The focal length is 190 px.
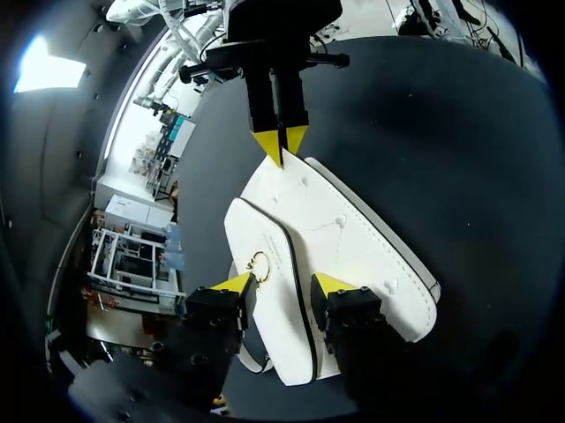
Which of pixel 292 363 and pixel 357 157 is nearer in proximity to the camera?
pixel 292 363

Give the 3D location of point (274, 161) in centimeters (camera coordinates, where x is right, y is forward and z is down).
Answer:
(-0.7, 16.4, -4.3)

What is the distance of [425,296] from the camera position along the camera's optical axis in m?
0.07

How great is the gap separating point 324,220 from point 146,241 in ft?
14.44

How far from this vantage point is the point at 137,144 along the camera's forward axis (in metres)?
4.04

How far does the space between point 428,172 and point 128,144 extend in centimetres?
631.6

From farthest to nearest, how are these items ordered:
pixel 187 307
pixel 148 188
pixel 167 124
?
1. pixel 148 188
2. pixel 167 124
3. pixel 187 307

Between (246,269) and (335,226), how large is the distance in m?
0.10

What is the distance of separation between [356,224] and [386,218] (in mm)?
53

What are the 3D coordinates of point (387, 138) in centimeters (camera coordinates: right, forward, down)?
(10.0, 14.9, -6.8)

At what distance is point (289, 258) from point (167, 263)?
3.45 metres

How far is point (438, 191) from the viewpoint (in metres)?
0.11

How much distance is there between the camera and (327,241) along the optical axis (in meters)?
0.12

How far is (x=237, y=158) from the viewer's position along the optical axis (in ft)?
1.27

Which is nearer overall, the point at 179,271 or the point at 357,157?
the point at 357,157

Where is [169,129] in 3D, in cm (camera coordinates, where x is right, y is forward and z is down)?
(-301.4, 402.1, -217.2)

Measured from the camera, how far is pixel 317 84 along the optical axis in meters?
0.25

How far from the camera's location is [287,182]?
0.16 meters

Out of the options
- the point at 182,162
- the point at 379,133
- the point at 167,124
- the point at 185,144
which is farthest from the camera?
the point at 167,124

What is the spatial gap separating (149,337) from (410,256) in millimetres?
4880

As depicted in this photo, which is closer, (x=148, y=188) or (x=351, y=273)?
(x=351, y=273)

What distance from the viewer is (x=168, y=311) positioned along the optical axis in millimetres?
2571

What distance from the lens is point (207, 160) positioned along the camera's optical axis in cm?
58.4
